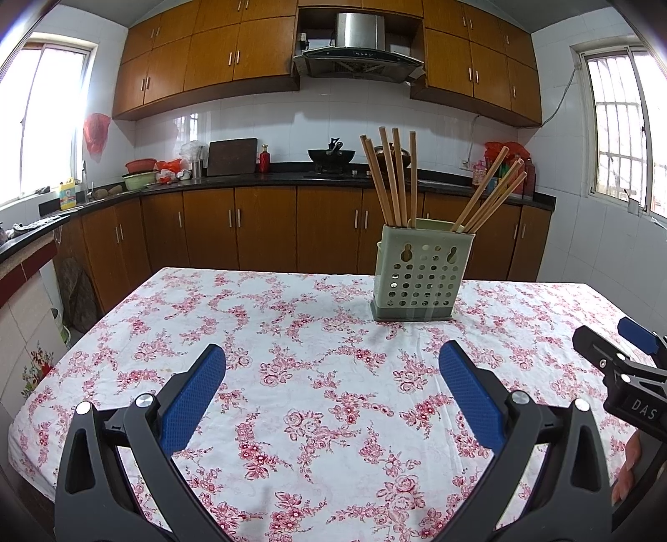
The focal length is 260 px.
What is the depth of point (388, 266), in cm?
33.3
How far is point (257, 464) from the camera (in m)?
0.16
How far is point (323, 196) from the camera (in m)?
1.42
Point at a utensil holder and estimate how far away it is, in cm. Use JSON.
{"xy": [420, 268], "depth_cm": 33.6}
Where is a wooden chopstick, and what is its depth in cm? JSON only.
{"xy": [399, 170], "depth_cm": 25.8}
